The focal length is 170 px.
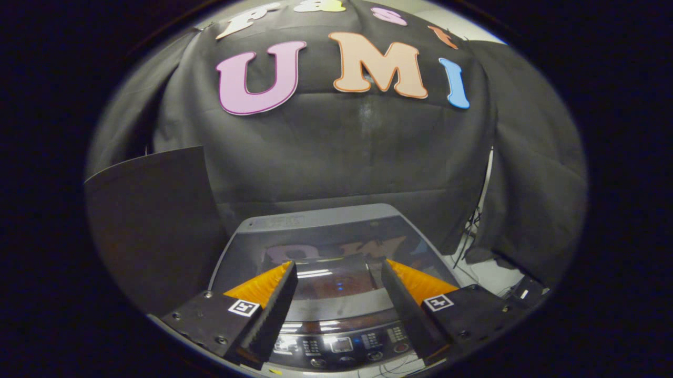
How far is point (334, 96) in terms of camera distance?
0.413 metres

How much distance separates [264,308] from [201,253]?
0.726 ft

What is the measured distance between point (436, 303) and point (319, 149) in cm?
48.9

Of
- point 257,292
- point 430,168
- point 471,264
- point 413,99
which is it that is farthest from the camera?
point 471,264

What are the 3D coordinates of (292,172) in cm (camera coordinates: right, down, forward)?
(-14.6, -8.0, 50.2)

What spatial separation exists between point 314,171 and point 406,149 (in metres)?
0.316

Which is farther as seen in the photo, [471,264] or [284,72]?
[471,264]

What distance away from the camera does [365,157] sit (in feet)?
1.710

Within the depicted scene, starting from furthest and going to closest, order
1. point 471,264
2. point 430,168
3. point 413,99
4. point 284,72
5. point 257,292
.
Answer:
point 471,264 > point 430,168 > point 413,99 > point 284,72 > point 257,292

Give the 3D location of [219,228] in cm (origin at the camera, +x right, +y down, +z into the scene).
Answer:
(-24.5, 7.5, 28.2)

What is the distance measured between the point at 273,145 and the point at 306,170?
0.135 meters

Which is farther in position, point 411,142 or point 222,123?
point 411,142

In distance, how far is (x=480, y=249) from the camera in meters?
0.968

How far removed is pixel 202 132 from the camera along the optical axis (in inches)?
15.06

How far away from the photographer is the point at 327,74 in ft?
1.226

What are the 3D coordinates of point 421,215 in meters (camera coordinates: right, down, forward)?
(0.348, 0.096, 0.678)

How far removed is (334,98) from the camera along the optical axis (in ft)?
1.367

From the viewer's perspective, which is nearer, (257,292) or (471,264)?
(257,292)

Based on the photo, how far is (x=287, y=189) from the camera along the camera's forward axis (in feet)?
1.721

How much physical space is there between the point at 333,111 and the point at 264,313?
1.674ft

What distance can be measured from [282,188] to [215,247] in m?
0.312

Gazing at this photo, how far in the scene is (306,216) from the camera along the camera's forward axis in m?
0.360

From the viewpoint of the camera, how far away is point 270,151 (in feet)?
1.512
